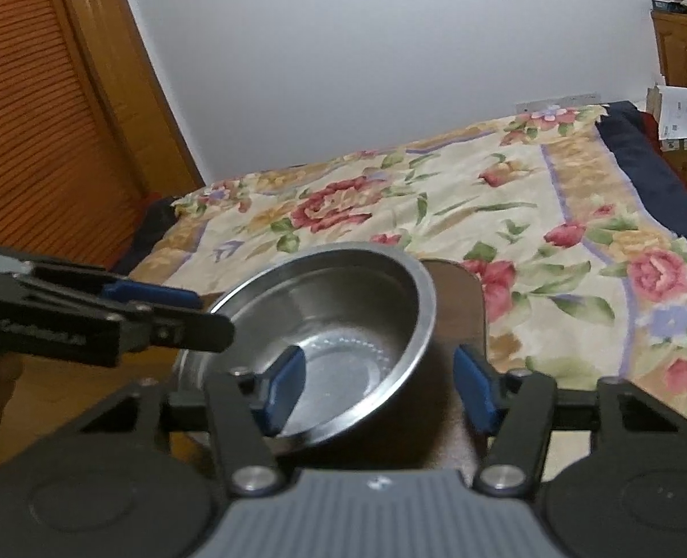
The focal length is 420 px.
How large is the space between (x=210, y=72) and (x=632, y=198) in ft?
6.860

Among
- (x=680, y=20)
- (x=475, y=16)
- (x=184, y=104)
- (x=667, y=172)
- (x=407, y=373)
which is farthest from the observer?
(x=184, y=104)

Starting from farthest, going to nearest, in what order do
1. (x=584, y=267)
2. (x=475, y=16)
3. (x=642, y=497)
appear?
1. (x=475, y=16)
2. (x=584, y=267)
3. (x=642, y=497)

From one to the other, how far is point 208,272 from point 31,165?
25.56 inches

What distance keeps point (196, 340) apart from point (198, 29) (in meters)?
2.259

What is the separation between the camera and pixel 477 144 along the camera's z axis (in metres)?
1.089

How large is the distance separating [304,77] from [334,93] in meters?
0.169

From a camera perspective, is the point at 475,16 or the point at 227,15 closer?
the point at 475,16

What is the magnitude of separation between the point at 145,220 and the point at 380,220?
0.829 m

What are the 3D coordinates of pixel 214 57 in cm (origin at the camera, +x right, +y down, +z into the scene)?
(-71.0, -115.0, 194.6)

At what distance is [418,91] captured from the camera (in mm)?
1829

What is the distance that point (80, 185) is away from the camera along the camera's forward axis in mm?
1119

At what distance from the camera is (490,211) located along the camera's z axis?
2.632 feet

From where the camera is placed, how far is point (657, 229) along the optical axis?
1.870ft

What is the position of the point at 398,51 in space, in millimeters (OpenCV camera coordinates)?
(238, -1042, 1727)

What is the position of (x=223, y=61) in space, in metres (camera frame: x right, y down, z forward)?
(-0.652, -1.122, 1.950)

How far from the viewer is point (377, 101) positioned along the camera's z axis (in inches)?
75.00

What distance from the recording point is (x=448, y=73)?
1.737 m

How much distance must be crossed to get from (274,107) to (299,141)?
0.746 ft

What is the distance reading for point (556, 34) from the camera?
1.476m

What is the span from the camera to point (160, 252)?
117.3 centimetres

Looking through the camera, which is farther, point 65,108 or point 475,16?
point 475,16
